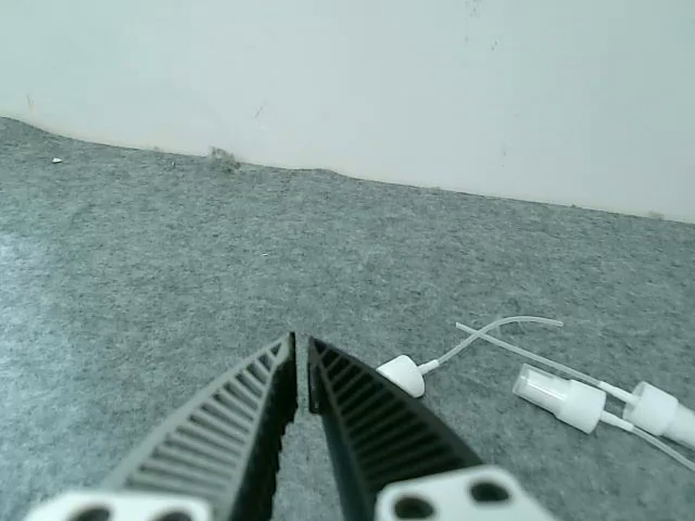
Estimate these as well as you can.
Tell me the distance from the viewpoint to the white wall near (x=348, y=76). I need it in cm. Just the number. 48.3
Looking at this photo, what's the depth of the point at (x=227, y=121), in cm? Just the number. 54.0
What's the distance to the point at (x=608, y=74) from the camera position, in cm? Just the number. 43.8
What depth does the camera see the point at (x=342, y=67) at, in cm? Just the number. 47.9
